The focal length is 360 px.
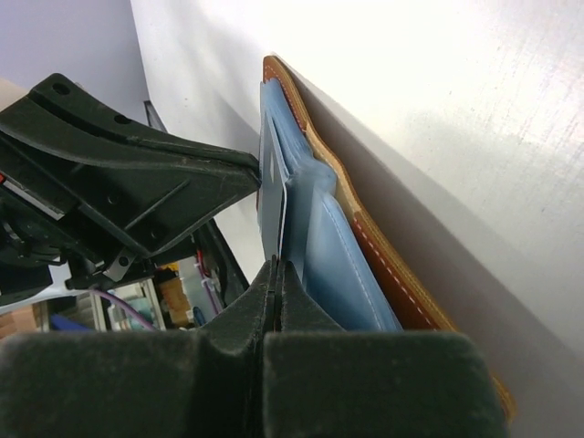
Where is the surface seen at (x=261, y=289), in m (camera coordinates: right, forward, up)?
(-0.010, 0.108, -0.021)

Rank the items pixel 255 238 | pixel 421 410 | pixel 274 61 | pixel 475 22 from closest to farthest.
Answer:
pixel 421 410, pixel 475 22, pixel 274 61, pixel 255 238

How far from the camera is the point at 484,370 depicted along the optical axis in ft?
0.105

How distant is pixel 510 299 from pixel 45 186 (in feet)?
0.652

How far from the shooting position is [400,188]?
11.1cm

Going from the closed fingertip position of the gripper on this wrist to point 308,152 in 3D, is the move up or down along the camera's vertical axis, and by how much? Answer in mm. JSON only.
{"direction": "up", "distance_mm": 44}

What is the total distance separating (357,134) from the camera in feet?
0.404

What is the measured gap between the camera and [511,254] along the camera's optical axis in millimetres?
83

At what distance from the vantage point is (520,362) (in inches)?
3.51

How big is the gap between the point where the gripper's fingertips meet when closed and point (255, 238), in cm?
12.1

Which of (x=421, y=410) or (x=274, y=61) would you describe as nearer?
(x=421, y=410)

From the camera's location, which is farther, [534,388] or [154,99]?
[154,99]

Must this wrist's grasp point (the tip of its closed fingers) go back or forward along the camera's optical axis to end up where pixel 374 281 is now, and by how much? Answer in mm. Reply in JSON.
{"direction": "back", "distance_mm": 49}

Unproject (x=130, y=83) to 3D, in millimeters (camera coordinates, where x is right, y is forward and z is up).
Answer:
(-273, 592, 229)

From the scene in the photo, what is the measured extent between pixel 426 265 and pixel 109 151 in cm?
15.2

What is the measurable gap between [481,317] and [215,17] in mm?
211

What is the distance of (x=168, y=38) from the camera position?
1.110 ft

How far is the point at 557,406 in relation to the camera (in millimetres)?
83

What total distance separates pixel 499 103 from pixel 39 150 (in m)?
0.192

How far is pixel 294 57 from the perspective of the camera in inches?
5.73

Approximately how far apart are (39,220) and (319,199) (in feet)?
0.508

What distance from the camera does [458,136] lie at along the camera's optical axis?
87 mm

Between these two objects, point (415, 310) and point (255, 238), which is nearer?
point (415, 310)

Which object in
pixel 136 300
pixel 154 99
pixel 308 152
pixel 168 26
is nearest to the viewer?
pixel 308 152

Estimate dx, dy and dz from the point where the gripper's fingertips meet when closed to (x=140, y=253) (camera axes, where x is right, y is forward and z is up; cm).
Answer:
(-8.3, 5.8, 0.1)

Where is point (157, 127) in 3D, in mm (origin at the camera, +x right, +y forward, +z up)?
(-224, 583, 153)

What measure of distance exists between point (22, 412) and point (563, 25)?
92 mm
